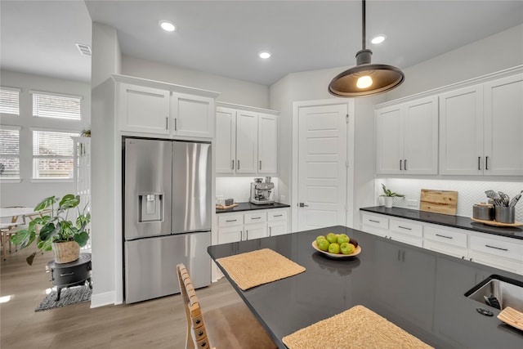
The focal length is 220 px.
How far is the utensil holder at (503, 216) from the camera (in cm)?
221.7
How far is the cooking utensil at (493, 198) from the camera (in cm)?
235.0
